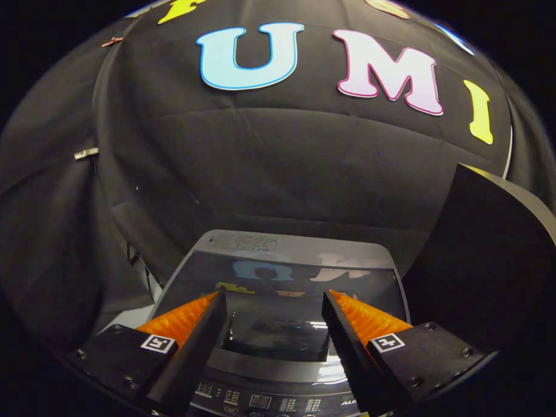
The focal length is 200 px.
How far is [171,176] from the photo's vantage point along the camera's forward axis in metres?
0.612

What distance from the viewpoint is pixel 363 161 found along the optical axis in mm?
521

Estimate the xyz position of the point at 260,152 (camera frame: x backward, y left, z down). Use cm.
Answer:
(-54.2, 4.9, -18.3)

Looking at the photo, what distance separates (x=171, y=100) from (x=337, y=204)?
0.648m

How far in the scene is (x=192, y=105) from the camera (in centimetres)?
47.7

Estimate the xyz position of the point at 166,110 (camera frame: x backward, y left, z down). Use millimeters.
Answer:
(-484, 346, -359)

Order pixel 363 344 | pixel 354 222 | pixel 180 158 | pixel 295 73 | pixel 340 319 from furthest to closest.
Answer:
pixel 354 222
pixel 180 158
pixel 295 73
pixel 340 319
pixel 363 344

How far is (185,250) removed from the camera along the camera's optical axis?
0.798 m

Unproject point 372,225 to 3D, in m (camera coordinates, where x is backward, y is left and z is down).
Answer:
(-0.622, -0.322, 0.062)

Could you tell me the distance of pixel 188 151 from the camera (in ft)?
1.822

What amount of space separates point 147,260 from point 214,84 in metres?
0.947

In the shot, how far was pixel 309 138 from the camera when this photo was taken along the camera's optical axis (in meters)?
0.509

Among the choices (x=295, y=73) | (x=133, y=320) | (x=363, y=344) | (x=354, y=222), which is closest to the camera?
(x=363, y=344)

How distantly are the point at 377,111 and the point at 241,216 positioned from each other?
56.8 cm

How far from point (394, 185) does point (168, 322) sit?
645mm

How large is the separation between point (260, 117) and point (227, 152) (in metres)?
0.149

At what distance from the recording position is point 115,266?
721mm

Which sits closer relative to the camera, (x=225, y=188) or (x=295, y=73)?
(x=295, y=73)

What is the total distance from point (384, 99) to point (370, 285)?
0.535 meters

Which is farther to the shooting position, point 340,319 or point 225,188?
point 225,188

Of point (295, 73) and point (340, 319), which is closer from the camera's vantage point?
point (340, 319)

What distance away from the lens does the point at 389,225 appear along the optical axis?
616 mm

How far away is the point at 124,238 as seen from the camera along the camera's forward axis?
758mm
